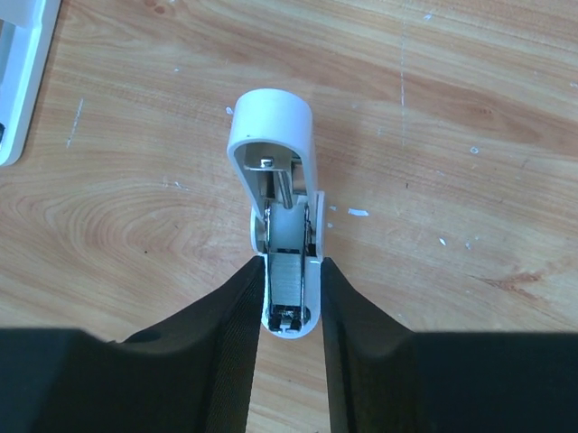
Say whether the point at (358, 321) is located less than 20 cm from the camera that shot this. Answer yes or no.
yes
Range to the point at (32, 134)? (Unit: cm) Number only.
18.1
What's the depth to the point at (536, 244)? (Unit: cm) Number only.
15.8
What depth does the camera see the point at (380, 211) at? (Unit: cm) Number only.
16.5
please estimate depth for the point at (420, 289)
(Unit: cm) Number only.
16.8
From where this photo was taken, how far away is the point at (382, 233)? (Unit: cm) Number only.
16.6
